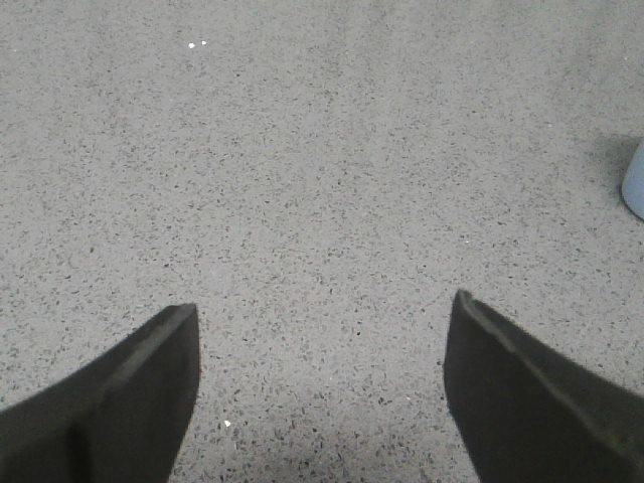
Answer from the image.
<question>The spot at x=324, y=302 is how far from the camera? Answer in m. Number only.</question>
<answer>0.302</answer>
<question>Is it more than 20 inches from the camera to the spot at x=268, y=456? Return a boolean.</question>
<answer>False</answer>
